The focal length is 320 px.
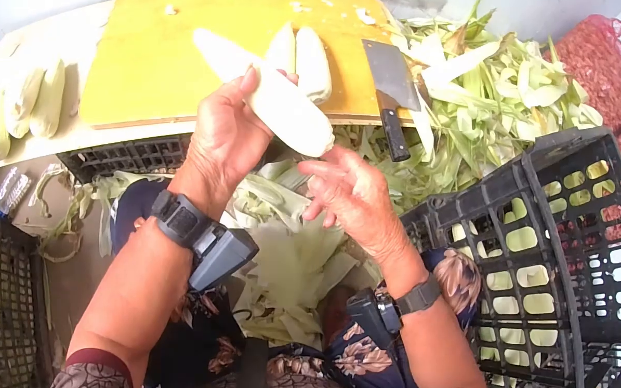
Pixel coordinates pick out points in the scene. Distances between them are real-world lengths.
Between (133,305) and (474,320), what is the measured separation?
0.531 meters

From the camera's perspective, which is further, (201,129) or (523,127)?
(523,127)

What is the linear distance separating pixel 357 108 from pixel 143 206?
366 mm

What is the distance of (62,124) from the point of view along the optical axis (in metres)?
0.395

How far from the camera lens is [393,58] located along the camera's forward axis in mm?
591

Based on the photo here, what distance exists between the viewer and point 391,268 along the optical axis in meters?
0.310

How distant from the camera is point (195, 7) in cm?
51.5

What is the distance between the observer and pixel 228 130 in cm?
26.7

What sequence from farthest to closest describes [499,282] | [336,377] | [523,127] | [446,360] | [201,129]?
[523,127] > [499,282] > [336,377] > [446,360] > [201,129]

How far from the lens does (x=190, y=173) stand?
0.262 m

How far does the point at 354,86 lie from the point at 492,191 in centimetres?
28.5

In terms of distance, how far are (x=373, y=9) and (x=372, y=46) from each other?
0.145m

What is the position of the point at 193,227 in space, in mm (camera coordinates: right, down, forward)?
(-97, 27, 253)

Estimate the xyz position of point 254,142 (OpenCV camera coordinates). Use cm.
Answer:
(-5.3, -4.9, 29.9)

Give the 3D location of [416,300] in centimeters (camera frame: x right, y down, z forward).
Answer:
(11.0, 10.7, 30.3)

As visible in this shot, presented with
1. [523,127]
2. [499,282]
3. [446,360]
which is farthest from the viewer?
[523,127]

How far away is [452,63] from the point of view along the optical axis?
1.748 feet

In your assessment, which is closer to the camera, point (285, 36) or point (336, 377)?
point (336, 377)

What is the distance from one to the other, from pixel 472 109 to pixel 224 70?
425mm

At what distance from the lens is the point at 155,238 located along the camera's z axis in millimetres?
245

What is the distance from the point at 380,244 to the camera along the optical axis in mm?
304

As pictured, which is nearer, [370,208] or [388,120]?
[370,208]

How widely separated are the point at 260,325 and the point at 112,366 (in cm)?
43.6
